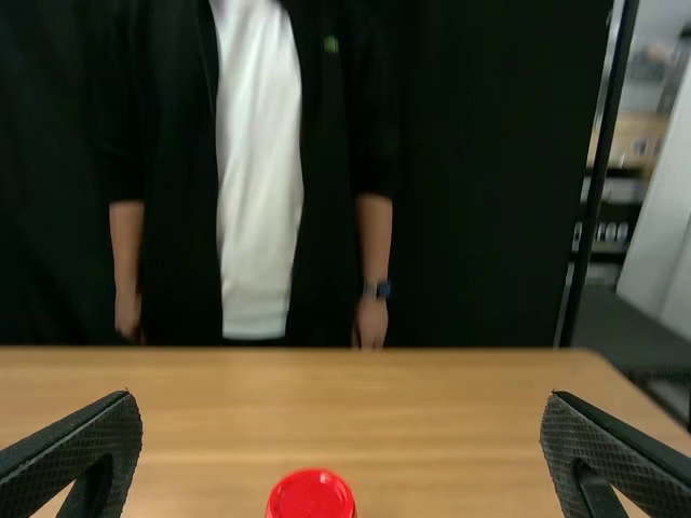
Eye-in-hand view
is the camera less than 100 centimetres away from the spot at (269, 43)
Yes
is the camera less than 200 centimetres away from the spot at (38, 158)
Yes
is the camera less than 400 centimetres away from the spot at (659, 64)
Yes
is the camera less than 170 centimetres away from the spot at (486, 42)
Yes
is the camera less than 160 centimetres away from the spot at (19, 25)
Yes
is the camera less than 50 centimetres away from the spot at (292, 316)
No
